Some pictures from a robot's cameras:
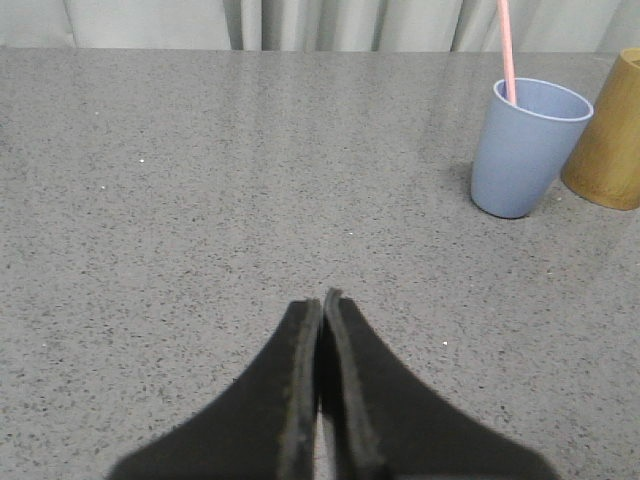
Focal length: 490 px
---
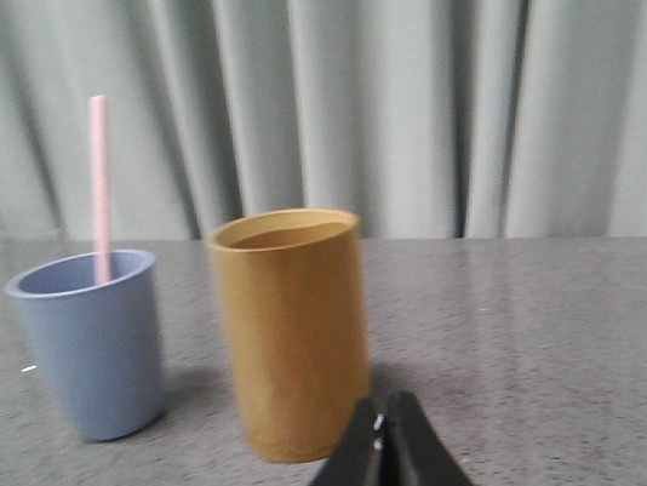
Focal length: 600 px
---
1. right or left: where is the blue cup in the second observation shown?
left
